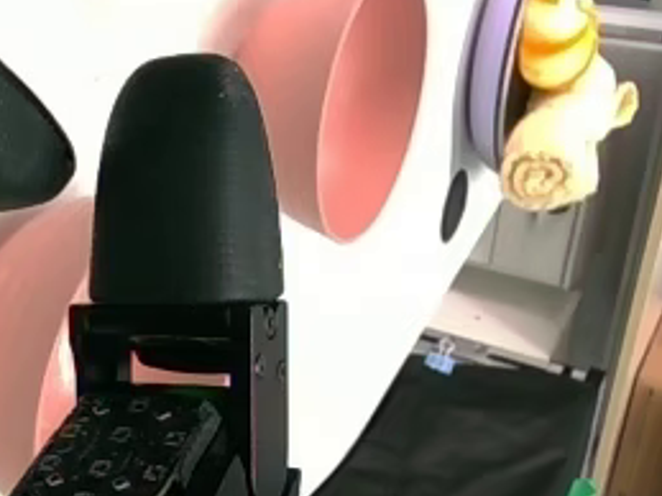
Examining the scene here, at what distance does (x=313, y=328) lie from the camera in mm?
597

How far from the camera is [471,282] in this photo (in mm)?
2051

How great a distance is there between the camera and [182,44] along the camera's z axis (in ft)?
1.27

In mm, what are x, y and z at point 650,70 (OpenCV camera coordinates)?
(524, -290, 1834)

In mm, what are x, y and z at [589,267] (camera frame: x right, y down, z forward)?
(468, 41, 1971)

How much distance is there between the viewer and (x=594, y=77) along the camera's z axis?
774 mm

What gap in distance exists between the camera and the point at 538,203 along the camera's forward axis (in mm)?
753

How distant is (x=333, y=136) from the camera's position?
47.6 cm

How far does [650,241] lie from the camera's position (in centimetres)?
181.0

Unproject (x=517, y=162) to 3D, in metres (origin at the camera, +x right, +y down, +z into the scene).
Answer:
(0.125, -0.057, 0.736)

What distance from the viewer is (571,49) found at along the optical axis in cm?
75.0

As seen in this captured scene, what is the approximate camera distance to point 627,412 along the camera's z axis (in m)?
2.00
